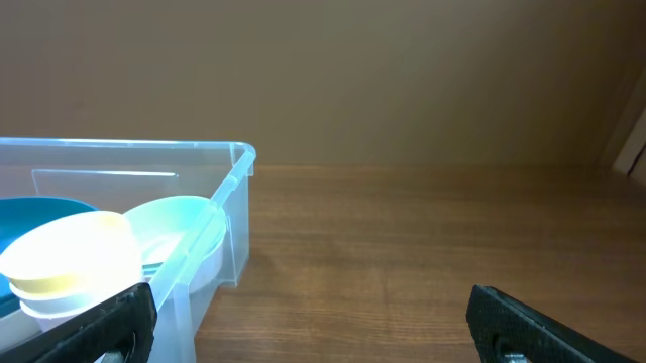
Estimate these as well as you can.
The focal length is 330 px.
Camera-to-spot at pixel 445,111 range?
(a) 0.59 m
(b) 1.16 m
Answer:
(a)
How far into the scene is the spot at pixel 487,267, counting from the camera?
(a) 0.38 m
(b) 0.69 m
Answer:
(a)
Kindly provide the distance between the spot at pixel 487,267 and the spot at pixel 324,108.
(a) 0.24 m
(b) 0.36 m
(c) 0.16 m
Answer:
(b)
